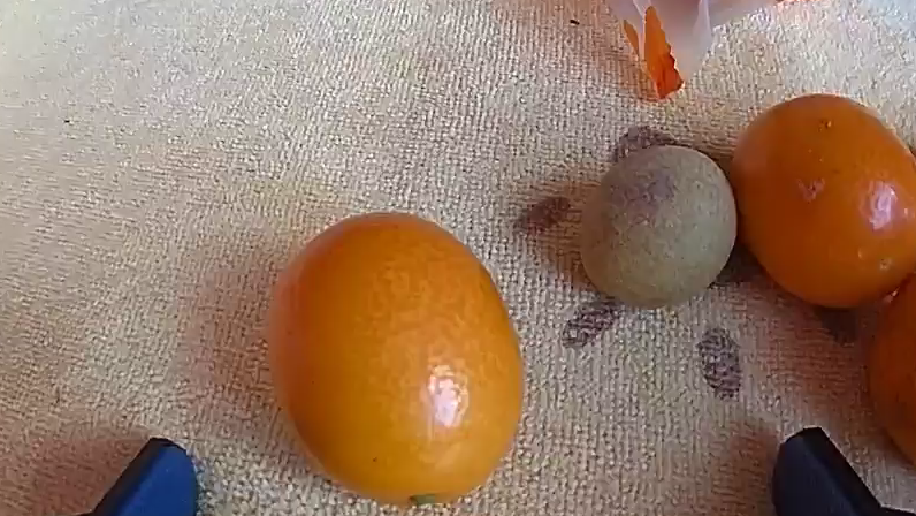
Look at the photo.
Determine whether the large orange at (x=390, y=341) is wider than 20 millimetres. Yep.
The large orange at (x=390, y=341) — depth? Answer in mm. About 91 millimetres.
